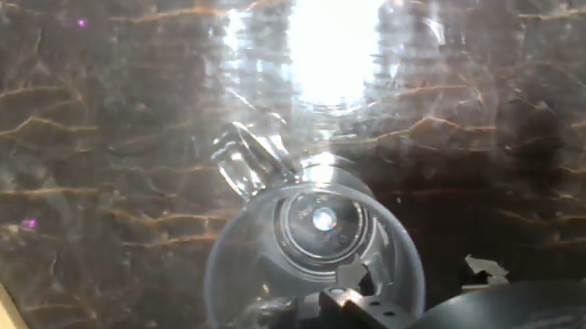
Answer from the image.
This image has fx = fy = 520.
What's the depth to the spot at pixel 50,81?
346 mm.
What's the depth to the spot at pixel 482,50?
320 mm.
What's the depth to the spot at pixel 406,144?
331 mm.
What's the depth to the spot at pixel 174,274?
355 mm.
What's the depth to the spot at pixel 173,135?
343 mm.
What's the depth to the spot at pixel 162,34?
336 mm.
